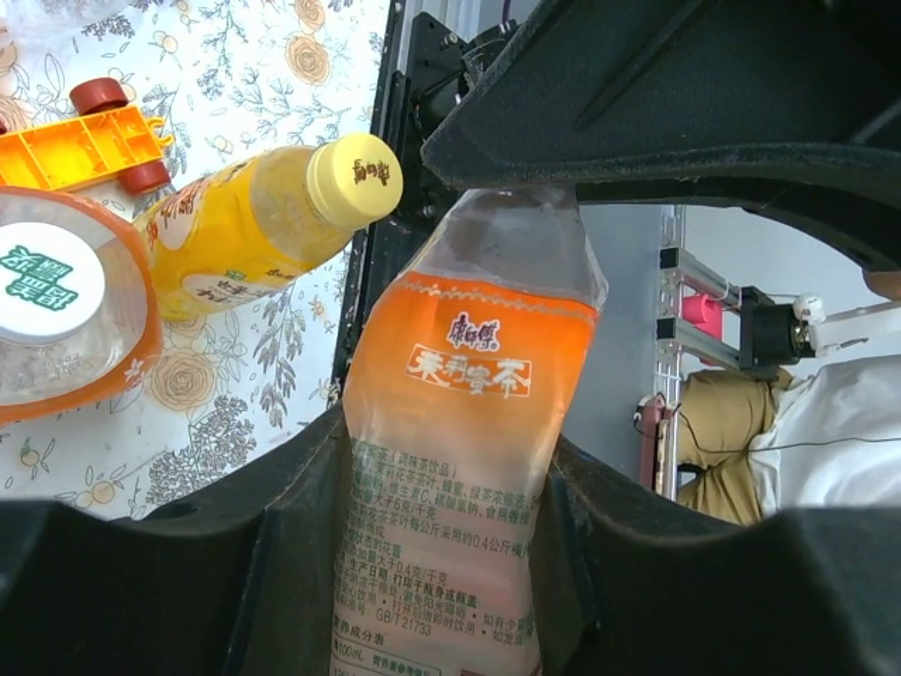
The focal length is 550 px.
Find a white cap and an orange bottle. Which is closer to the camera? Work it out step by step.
White cap: at (51, 273), depth ~ 13.8 cm
Orange bottle: at (476, 338), depth ~ 10.9 cm
Comparison: 10.9 < 13.8
Closer: orange bottle
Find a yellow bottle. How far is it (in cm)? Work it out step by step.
Pixel: (251, 226)
Opposite edges: (245, 161), (296, 275)
Size in pixels = sqrt((296 - 245)**2 + (275 - 161)**2) = 125 px
True size ~ 4.8 cm
Depth = focal length * true size / size in pixels = 550 * 4.8 / 125 = 21.1 cm
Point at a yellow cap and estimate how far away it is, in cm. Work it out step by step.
Pixel: (355, 182)
Opposite edges: (312, 201), (398, 160)
Size in pixels = sqrt((398 - 312)**2 + (201 - 160)**2) = 95 px
True size ~ 3.3 cm
Depth = focal length * true size / size in pixels = 550 * 3.3 / 95 = 19.1 cm
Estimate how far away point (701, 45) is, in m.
0.105
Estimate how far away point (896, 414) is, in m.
0.879
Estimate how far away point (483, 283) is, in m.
0.114
